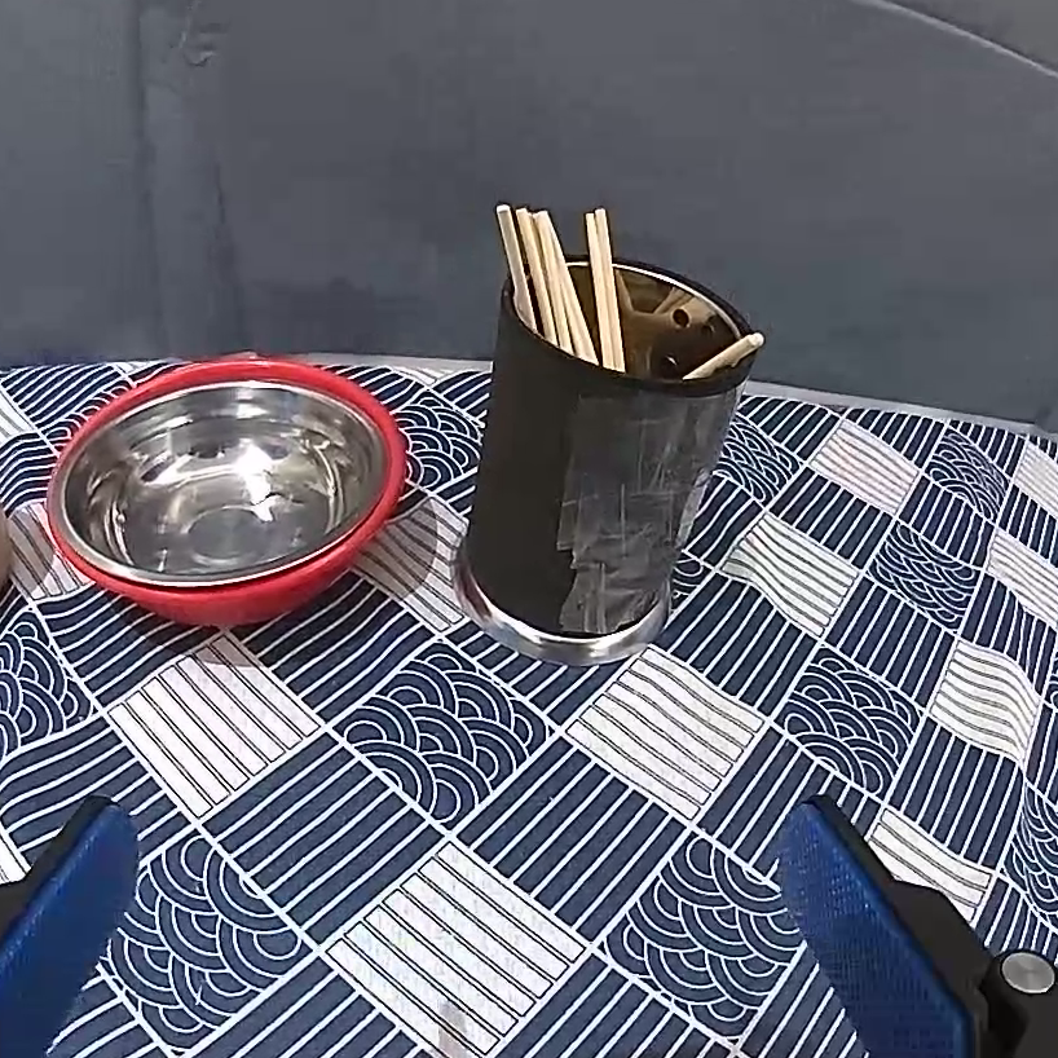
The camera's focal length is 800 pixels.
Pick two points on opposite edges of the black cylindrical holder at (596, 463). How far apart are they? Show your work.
Physical span ≈ 19.2 cm
Edge pixels: (572, 662), (635, 265)
Span in pixels = √((635 - 572)² + (662 - 265)²) = 402 px
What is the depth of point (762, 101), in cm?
39.3
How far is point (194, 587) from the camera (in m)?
0.317
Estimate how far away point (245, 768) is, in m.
0.332
